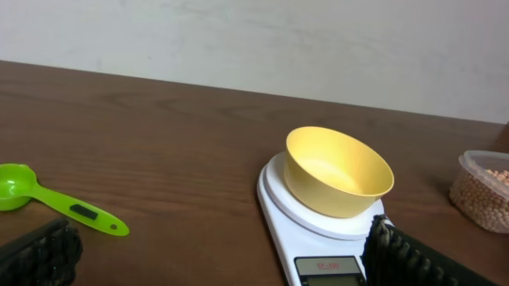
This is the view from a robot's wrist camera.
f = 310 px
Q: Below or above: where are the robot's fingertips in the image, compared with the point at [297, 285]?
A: In the image, the robot's fingertips are above the point at [297, 285].
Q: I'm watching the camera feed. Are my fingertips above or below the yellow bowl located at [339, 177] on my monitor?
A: In the image, the fingertips are below the yellow bowl located at [339, 177].
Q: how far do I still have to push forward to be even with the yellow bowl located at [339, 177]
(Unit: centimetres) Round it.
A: Around 24 centimetres forward.
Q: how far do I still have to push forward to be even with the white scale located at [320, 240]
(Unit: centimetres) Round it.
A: Around 15 centimetres forward.
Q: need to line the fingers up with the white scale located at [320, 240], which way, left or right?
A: Right for the white scale located at [320, 240].
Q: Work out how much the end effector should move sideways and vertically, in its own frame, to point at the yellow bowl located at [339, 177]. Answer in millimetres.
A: Move 137 millimetres to the right and 140 millimetres down.
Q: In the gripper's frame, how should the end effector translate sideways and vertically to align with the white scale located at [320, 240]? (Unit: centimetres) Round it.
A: The alignment correction needed for the white scale located at [320, 240] in the gripper's own frame is 9 centimetres to the right and 16 centimetres down.
